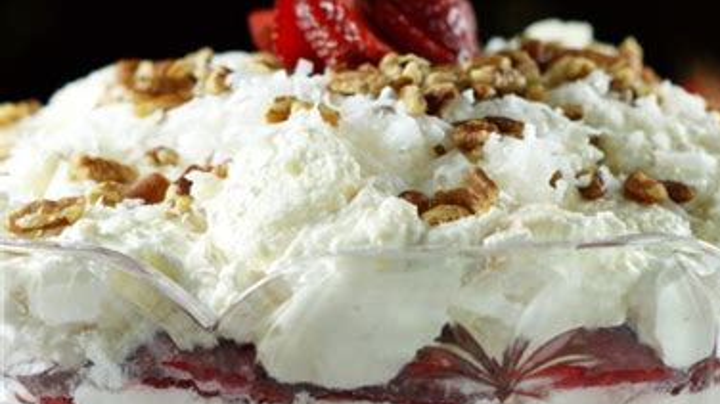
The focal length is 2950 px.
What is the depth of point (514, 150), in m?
0.587
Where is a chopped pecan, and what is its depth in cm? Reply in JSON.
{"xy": [165, 81], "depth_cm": 64.4}
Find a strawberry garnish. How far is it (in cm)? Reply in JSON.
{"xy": [368, 12], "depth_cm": 65.0}
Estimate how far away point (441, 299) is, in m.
0.553
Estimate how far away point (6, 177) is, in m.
0.617
